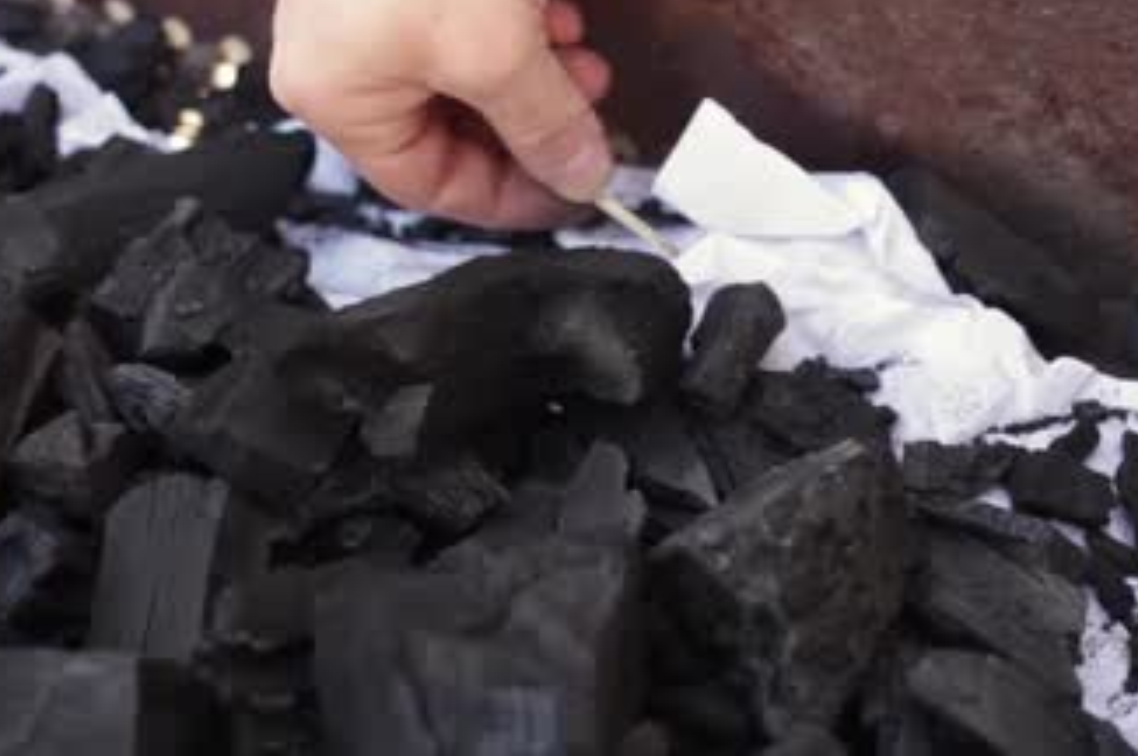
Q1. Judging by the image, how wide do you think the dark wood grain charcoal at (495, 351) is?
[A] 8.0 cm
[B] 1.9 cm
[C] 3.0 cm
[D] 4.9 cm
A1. D

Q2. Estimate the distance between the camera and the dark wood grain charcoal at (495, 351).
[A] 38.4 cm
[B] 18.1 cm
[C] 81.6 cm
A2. C

